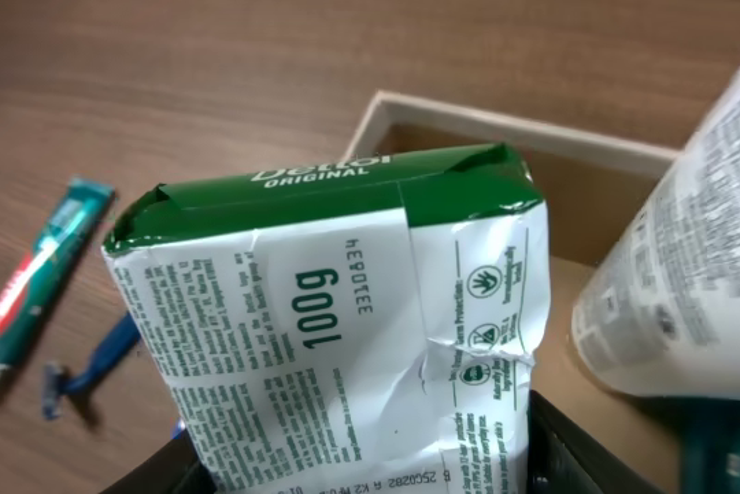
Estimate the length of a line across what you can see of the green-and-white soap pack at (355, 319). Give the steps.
Physical size ≈ 5.4 cm
Edge pixels: (134, 319), (547, 319)
Size in the image = 547 - 134 = 413 px
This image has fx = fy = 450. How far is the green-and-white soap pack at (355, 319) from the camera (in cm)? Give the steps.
Distance from the camera = focal length × physical size / size in the image = 450 × 5.4 / 413 = 5.9 cm
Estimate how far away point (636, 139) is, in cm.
23.7
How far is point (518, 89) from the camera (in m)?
0.264
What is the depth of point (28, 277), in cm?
26.9
